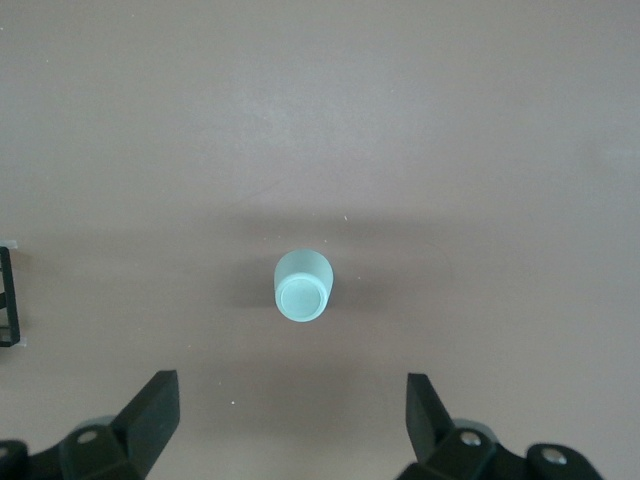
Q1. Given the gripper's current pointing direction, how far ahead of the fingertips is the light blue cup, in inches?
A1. ~9.9 inches

